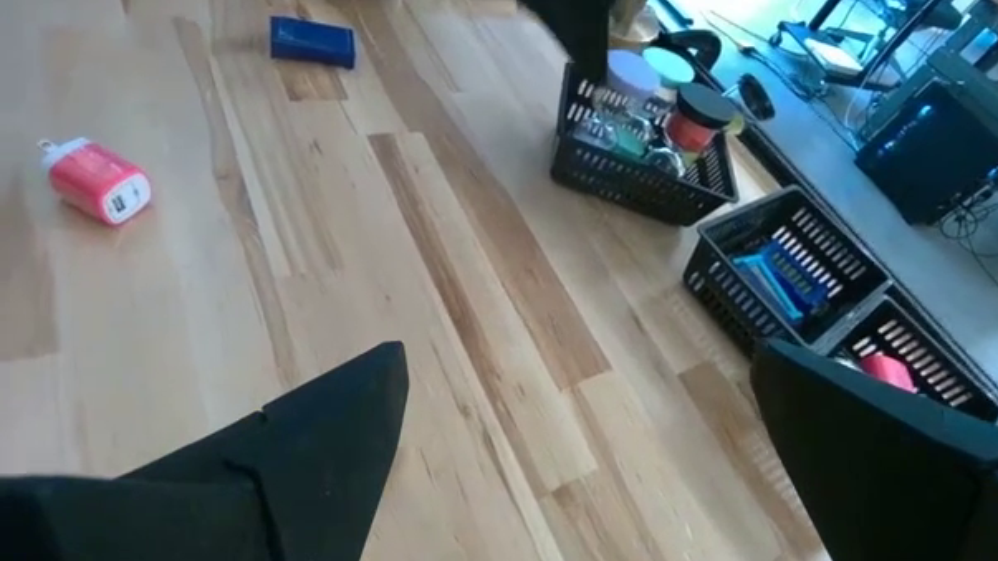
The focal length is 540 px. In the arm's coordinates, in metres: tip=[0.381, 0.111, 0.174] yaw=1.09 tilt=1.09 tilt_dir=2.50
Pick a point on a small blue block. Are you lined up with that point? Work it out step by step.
Small blue block: pixel (307, 42)
Spot straight below the gripper: (443, 556)
Error right in the picture ≈ -0.153 m
Error up in the picture ≈ 0.343 m
Picture right, in the arm's axes = (cos(yaw), sin(yaw)) = (cos(1.09), sin(1.09)) = (0.462, 0.887)
Picture up, in the arm's axes = (-sin(yaw), cos(yaw)) = (-0.887, 0.462)
Move = error right × picture right + error up × picture up = -0.153 × (0.462, 0.887) + 0.343 × (-0.887, 0.462) = (-0.375, 0.023) m
New position = tip + move = (0.381, 0.111) + (-0.375, 0.023) = (0.006, 0.134) m
Distance to move = √((-0.375)² + 0.023²) = 0.376 m
Lined up (within 0.02 m)? 0.376 ≥ 0.02, so no
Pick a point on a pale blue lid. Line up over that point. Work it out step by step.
Pale blue lid: pixel (674, 70)
Spot straight below the gripper: (443, 556)
Error right in the picture ≈ 0.124 m
Error up in the picture ≈ 0.326 m
Picture right, in the arm's axes = (cos(yaw), sin(yaw)) = (cos(1.09), sin(1.09)) = (0.462, 0.887)
Picture up, in the arm's axes = (-sin(yaw), cos(yaw)) = (-0.887, 0.462)
Move = error right × picture right + error up × picture up = 0.124 × (0.462, 0.887) + 0.326 × (-0.887, 0.462) = (-0.232, 0.261) m
New position = tip + move = (0.381, 0.111) + (-0.232, 0.261) = (0.149, 0.372) m
Distance to move = √((-0.232)² + 0.261²) = 0.349 m
Lined up before moving (within 0.02 m)? 0.349 ≥ 0.02, so no
